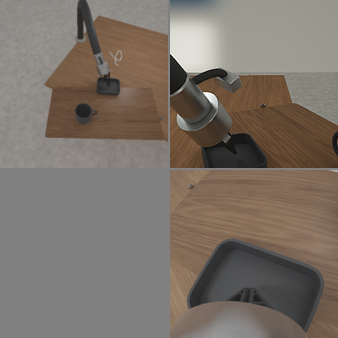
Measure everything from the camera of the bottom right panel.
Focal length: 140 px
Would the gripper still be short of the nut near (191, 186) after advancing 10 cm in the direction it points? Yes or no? yes
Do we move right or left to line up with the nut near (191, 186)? left
